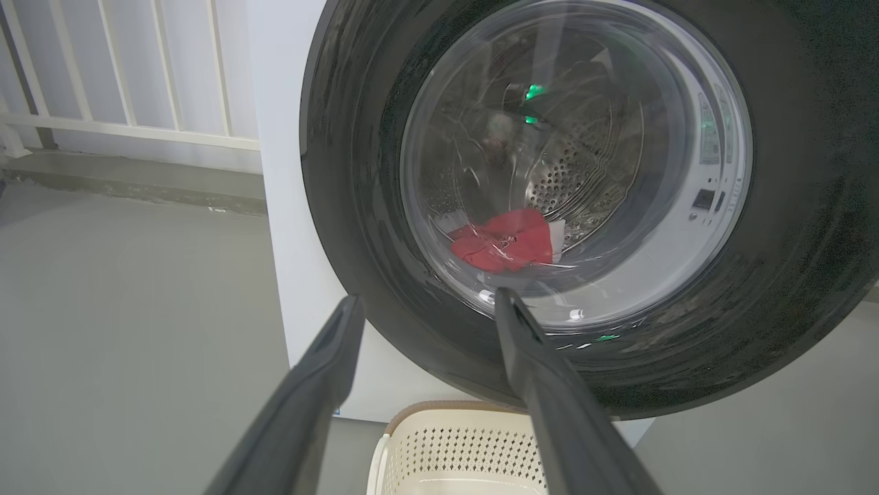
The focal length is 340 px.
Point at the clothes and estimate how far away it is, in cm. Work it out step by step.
Position in the image: (508, 241)
Edges: (496, 217), (507, 269)
Size in pixels = √((507 - 496)² + (269 - 217)²) = 53 px
Physical size ≈ 6.7 cm
Distance = focal length × physical size / size in pixels = 340 × 6.7 / 53 = 43.0 cm
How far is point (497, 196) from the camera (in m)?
0.408
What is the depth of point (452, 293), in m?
0.375
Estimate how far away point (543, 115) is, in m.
0.353
